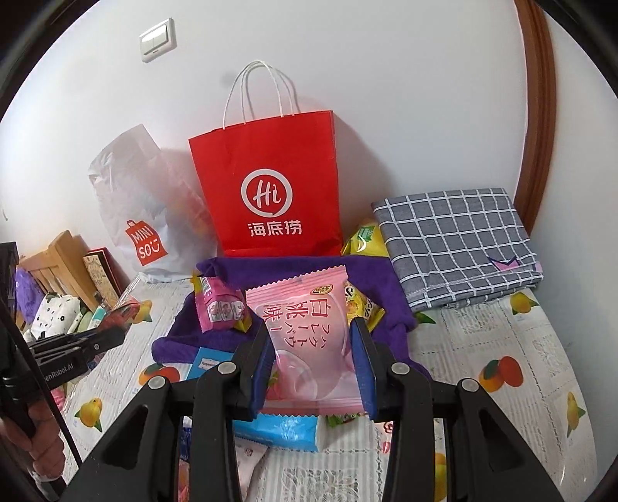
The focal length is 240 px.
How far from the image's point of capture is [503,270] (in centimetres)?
32.6

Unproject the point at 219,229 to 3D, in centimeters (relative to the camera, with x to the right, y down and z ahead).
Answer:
(-17.2, -6.0, 40.7)

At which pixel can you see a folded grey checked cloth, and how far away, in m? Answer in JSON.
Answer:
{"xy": [460, 239], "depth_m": 0.381}

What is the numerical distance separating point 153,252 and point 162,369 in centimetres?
23.1

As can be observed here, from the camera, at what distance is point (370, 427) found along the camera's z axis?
0.210m

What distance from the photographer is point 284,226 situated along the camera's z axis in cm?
39.1

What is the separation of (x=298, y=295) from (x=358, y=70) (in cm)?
40.2

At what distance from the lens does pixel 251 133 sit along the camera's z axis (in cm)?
30.0

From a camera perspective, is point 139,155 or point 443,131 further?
point 443,131

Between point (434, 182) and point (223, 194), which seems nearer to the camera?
point (223, 194)

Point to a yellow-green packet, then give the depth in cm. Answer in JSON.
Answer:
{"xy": [363, 239], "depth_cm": 41.5}

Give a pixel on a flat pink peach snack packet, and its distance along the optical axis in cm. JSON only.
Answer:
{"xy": [305, 328], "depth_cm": 11.0}

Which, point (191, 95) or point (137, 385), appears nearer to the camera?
point (137, 385)

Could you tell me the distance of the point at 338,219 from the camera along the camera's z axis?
1.265 ft

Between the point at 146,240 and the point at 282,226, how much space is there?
281 mm

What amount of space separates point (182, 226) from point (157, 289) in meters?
0.166

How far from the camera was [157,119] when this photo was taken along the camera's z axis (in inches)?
13.93

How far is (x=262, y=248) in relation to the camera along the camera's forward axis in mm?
426

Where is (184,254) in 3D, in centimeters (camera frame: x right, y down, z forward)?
(-24.8, -1.6, 41.0)

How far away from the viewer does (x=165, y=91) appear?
1.036 feet
